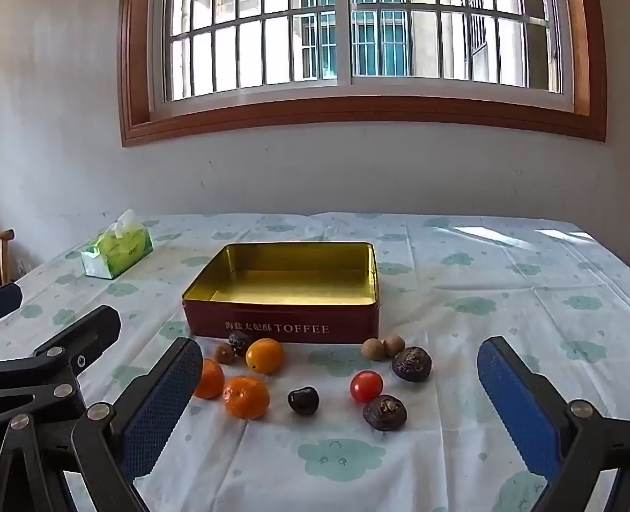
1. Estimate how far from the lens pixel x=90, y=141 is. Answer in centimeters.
Roughly 100.9 cm
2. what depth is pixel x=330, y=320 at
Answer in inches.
Roughly 13.8 in
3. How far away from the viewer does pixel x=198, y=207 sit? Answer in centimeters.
Roughly 100.0 cm
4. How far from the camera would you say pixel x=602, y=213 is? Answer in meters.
Roughly 0.699 m
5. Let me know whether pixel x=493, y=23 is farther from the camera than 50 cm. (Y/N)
Y
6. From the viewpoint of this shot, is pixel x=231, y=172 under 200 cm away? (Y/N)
Y
